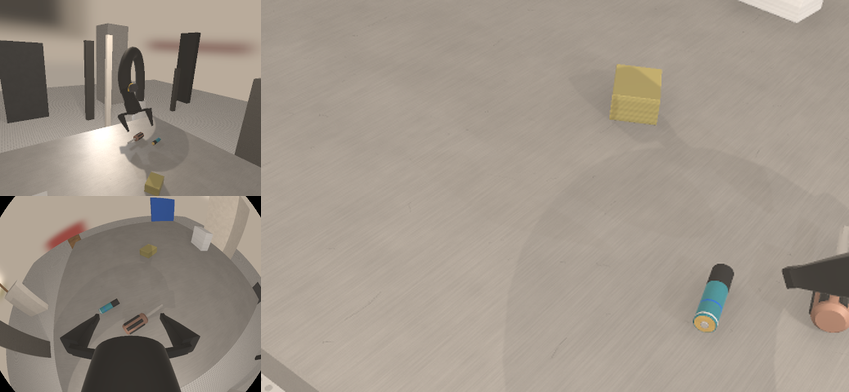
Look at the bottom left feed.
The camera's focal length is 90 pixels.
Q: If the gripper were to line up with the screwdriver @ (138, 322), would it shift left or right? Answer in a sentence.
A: In the photo, the screwdriver @ (138, 322) is found to the right of the gripper.
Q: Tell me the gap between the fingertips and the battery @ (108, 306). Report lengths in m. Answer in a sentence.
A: The battery @ (108, 306) lies roughly 0.075 m from the fingertips.
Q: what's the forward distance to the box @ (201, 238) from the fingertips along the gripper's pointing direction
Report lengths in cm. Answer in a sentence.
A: Along the tool axis, the box @ (201, 238) sits beyond the tool tip by 18.9 cm.
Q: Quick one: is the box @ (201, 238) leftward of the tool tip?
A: nope
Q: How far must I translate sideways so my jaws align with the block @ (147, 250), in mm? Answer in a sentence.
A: The arm's lateral step to align the jaws with the block @ (147, 250) is 62 mm to the right.
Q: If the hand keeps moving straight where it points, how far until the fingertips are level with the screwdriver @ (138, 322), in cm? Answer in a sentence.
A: The axial distance from the jaws to the screwdriver @ (138, 322) is 1.4 cm.
